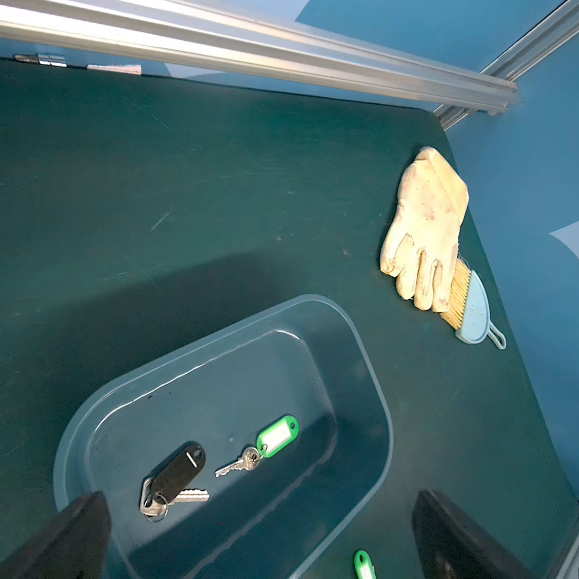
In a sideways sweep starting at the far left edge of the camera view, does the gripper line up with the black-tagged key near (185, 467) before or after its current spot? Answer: before
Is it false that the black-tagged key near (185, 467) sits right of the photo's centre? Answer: yes
